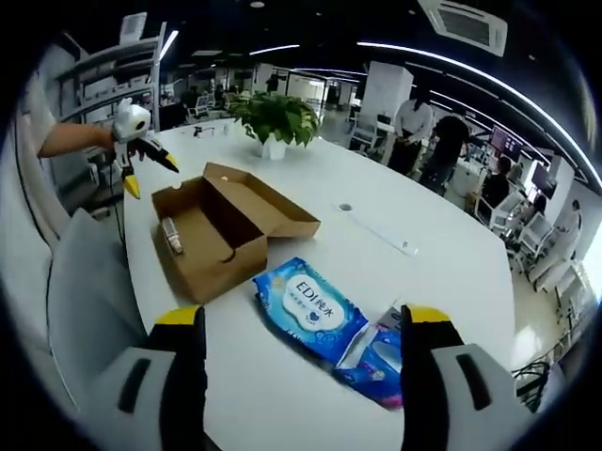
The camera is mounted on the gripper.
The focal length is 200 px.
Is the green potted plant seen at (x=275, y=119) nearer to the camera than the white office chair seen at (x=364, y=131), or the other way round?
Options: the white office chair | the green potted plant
the green potted plant

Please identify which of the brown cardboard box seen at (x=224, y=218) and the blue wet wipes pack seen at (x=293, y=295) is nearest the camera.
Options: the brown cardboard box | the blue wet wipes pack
the blue wet wipes pack

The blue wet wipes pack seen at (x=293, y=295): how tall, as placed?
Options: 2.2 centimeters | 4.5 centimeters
4.5 centimeters

